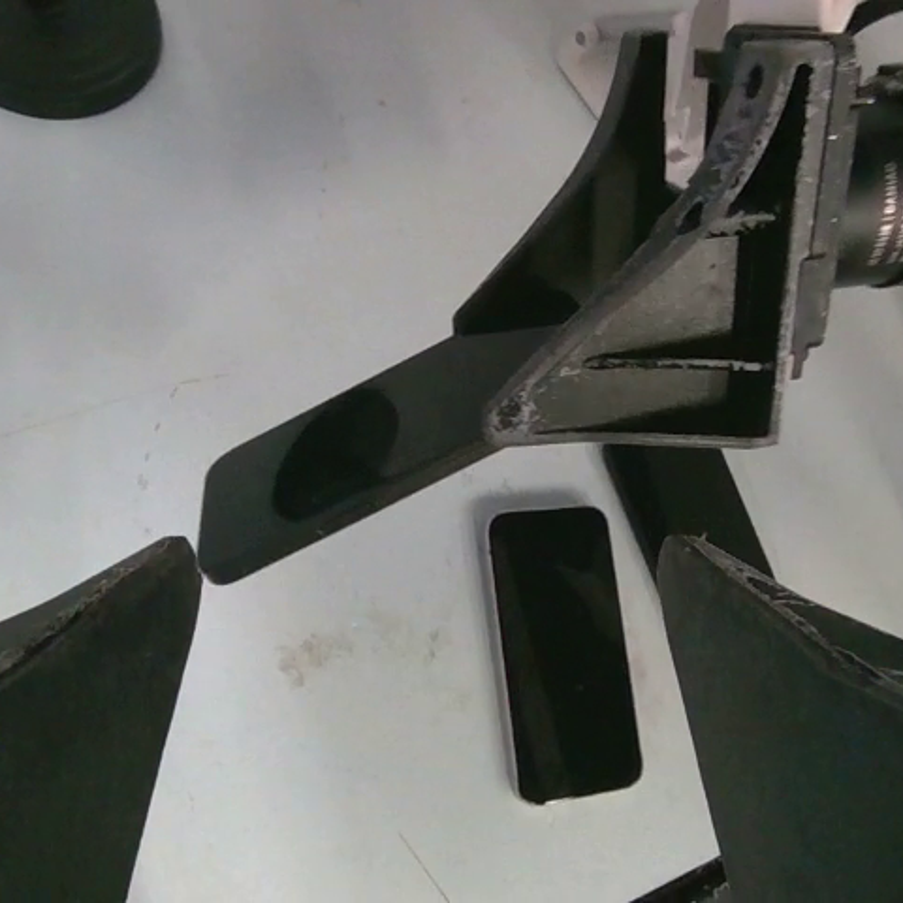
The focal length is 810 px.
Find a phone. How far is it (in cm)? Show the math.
Pixel: (557, 601)
Edge pixels: (542, 511), (582, 796)
Size in the image = sqrt((582 - 542)^2 + (796 - 511)^2) = 288 px
True size ≈ 14.4 cm
Depth = focal length * true size / size in the image = 810 * 14.4 / 288 = 40.5 cm
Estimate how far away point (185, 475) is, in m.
0.391
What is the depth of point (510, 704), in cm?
40.3
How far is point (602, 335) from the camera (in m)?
0.221
